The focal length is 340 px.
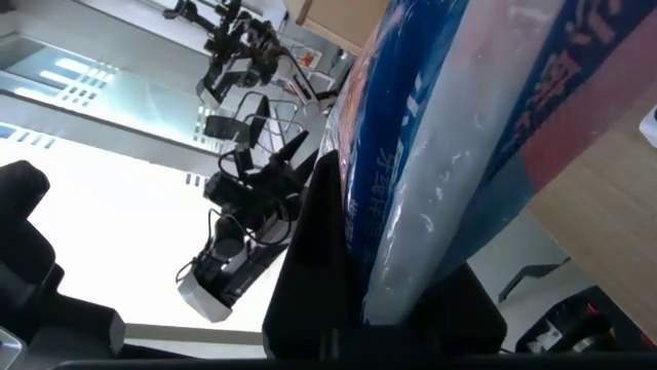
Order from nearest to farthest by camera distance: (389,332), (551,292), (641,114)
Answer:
(389,332)
(641,114)
(551,292)

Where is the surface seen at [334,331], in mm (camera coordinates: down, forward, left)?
(28, 63, -1)

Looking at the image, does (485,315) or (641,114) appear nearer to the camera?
(485,315)

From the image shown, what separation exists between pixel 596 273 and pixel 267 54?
1666 millimetres

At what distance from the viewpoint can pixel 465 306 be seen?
0.072 meters

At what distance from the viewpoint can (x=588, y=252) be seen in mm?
379

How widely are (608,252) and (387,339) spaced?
42.6 centimetres

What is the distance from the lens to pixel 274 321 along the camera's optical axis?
0.224 feet

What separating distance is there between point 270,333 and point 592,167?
0.470 m

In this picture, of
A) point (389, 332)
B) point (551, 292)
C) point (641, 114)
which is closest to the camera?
point (389, 332)

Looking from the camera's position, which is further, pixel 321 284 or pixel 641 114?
pixel 641 114

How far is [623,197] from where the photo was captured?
14.39 inches

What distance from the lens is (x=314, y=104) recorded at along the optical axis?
2.065 m

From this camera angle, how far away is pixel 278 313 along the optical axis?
0.069m

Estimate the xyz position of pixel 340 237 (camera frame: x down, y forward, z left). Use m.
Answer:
(0.014, 0.084, -0.003)

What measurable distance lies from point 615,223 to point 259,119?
3198 mm

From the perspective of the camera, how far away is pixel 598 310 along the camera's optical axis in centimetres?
80.4

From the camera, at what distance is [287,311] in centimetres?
7.0

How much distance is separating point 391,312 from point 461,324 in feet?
0.048

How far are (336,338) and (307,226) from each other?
32 millimetres

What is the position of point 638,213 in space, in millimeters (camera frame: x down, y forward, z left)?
(32, 352, -327)

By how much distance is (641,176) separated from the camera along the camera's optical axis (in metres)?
0.357

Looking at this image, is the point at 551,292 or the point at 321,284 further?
the point at 551,292
